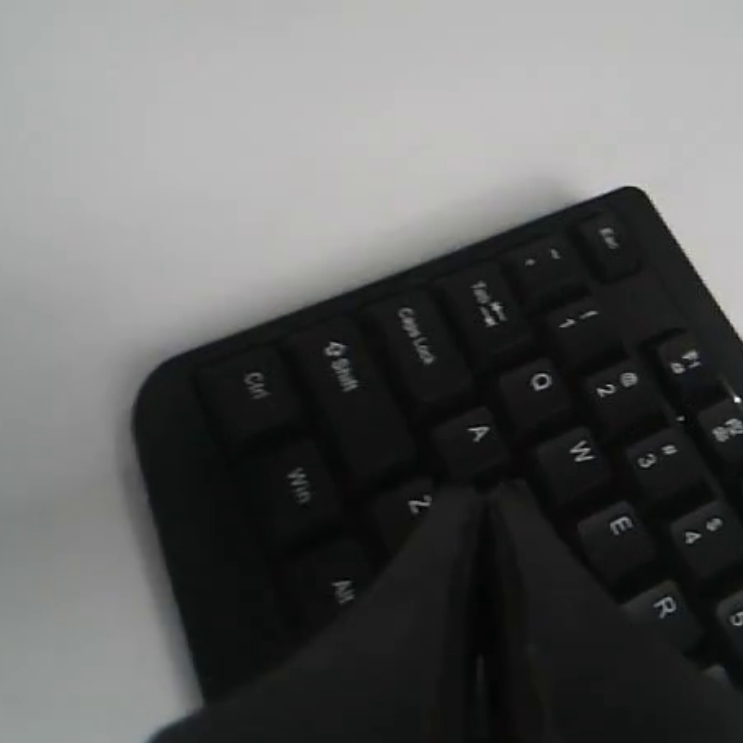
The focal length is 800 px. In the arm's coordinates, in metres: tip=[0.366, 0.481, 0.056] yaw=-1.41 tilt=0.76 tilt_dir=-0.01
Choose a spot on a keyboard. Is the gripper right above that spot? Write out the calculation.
Keyboard: at (562, 355)
Where the gripper would land: (422, 620)
Offset right in the picture ≈ 0.029 m
Offset up in the picture ≈ 0.060 m
Picture right, in the arm's axes = (cos(yaw), sin(yaw)) = (cos(-1.41), sin(-1.41)) = (0.160, -0.987)
Picture up, in the arm's axes = (-sin(yaw), cos(yaw)) = (0.987, 0.160)
Move = offset right * picture right + offset up * picture up = 0.029 * (0.160, -0.987) + 0.060 * (0.987, 0.160) = (0.064, -0.019) m
Goal = tip + move = (0.366, 0.481) + (0.064, -0.019) = (0.430, 0.462) m
Distance to move = sqrt(0.064^2 + (-0.019)^2) = 0.067 m
Lined up (within 0.02 m)? 0.067 >= 0.02, so no
